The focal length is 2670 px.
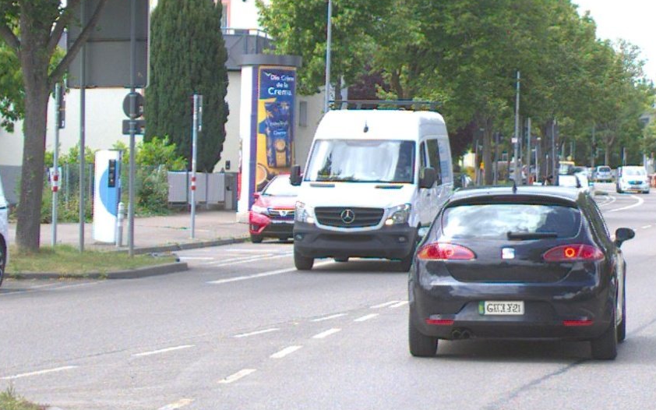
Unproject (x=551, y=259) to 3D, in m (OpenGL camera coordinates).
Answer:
(1.77, -0.44, -21.15)

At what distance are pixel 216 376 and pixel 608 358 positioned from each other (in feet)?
11.7

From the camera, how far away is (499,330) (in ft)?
69.3

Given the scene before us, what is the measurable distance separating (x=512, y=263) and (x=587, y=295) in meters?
0.66

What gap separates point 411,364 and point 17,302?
9432 millimetres

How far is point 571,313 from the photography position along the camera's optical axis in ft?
69.1

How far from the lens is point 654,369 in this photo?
21.1 meters

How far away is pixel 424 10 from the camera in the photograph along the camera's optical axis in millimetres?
73882

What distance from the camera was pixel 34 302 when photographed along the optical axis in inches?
1186

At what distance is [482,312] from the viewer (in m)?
20.9

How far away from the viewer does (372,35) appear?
73629mm

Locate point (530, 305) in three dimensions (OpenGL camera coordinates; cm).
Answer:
(160, -79, -2103)

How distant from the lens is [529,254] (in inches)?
833

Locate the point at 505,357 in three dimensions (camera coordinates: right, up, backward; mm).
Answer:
(1478, -1261, -22277)

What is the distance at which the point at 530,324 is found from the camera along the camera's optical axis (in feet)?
69.0
